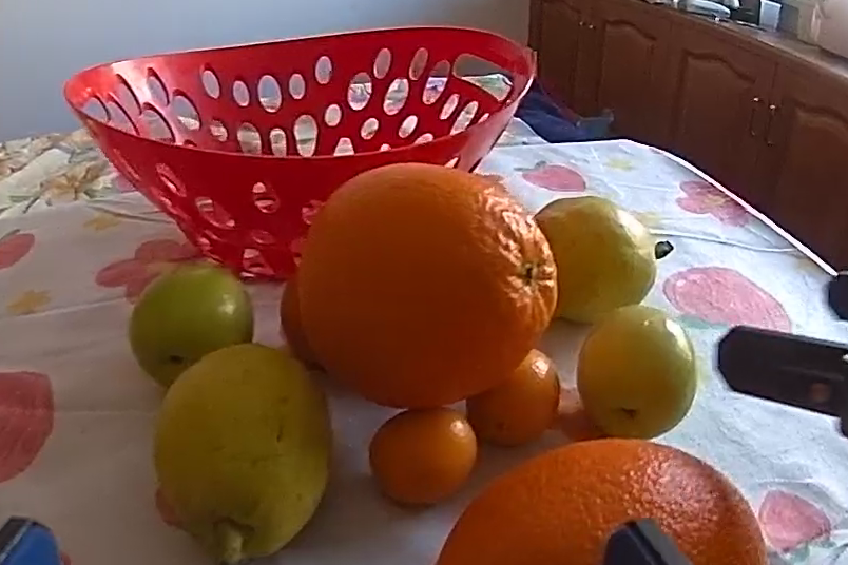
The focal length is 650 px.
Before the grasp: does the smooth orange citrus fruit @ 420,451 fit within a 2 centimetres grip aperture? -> no
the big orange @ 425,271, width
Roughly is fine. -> Around 8 centimetres, I'd say.
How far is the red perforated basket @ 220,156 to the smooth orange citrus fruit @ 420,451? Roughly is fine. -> Roughly 13 centimetres.
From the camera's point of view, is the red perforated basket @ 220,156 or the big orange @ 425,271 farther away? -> It's the red perforated basket.
